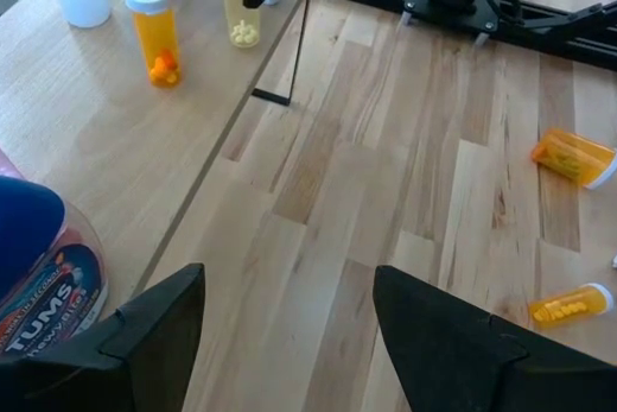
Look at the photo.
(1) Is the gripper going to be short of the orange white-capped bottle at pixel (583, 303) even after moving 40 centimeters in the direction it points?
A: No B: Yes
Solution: A
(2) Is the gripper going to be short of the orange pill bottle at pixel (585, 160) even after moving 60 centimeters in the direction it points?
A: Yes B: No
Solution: B
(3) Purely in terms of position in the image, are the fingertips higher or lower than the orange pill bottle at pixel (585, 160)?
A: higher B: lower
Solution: B
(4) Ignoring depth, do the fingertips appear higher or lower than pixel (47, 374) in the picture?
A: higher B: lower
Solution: A
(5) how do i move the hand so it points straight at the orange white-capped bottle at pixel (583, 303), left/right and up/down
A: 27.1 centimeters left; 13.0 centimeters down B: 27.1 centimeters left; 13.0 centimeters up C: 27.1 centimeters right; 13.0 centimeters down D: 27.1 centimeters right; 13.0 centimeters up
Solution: C
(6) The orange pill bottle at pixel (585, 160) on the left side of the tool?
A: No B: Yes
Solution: A
